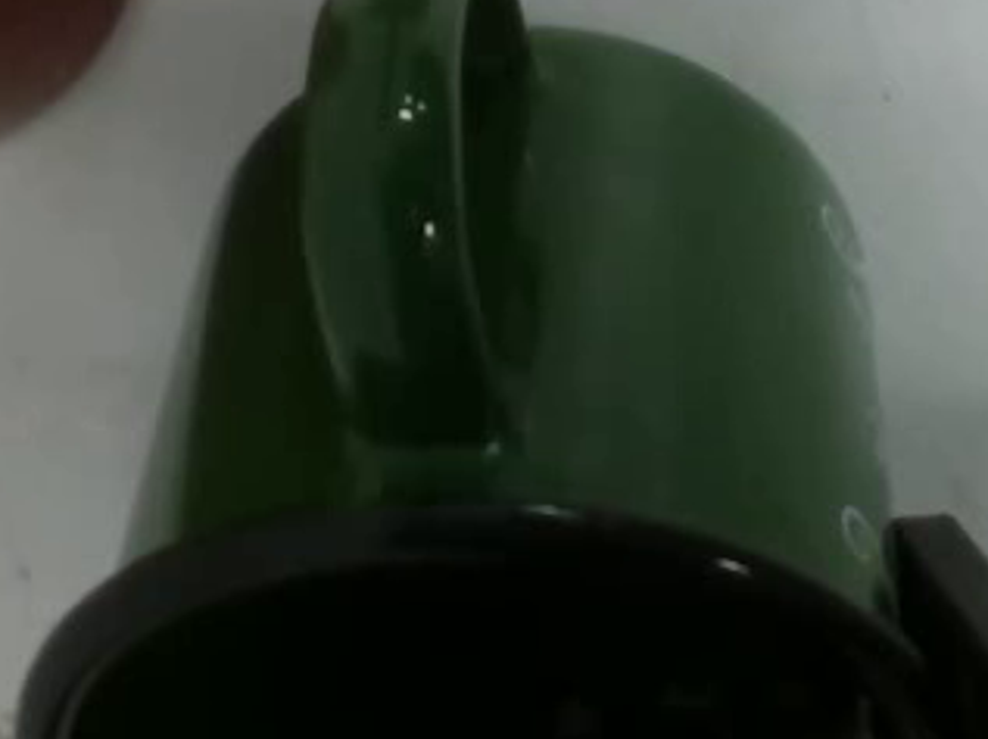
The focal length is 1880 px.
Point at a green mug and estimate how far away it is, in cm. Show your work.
Location: (528, 381)
Opposite edges: (178, 369), (903, 662)
Size in the image = √((903 − 178)² + (662 − 369)²) = 782 px
Physical size ≈ 6.7 cm
Distance from the camera = focal length × physical size ÷ size in the image = 1880 × 6.7 ÷ 782 = 16.1 cm
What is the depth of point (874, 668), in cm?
15.8
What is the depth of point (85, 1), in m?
0.230
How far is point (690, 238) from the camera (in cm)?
17.6
